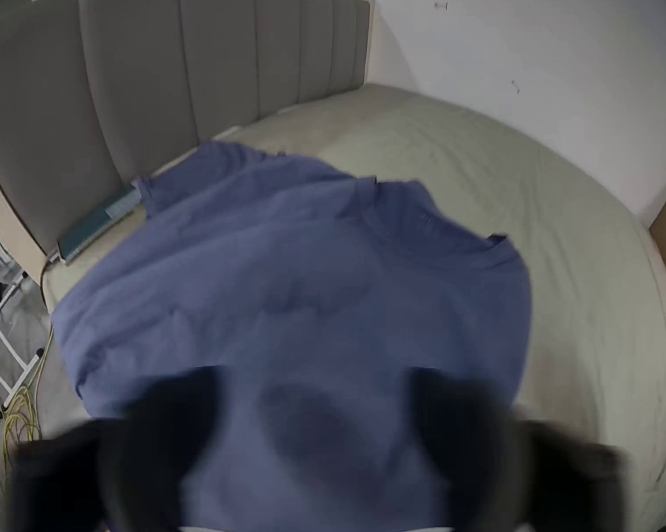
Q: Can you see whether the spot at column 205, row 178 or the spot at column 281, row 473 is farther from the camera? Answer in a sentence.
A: Comparing the spot at column 281, row 473 and the spot at column 205, row 178, the more distant object is the spot at column 205, row 178.
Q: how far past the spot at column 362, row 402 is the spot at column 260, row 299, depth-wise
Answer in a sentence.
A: From the camera, the spot at column 260, row 299 is more distant than the spot at column 362, row 402 by 0.039 meters.
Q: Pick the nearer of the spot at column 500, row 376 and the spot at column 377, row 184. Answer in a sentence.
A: Out of the spot at column 500, row 376 and the spot at column 377, row 184, closest to the camera is the spot at column 500, row 376.
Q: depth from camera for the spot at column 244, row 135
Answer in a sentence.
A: Measured from the camera, the spot at column 244, row 135 is 0.401 meters away.
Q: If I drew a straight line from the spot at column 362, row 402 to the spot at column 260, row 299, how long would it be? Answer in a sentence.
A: The distance from the spot at column 362, row 402 to the spot at column 260, row 299 is 0.107 meters.
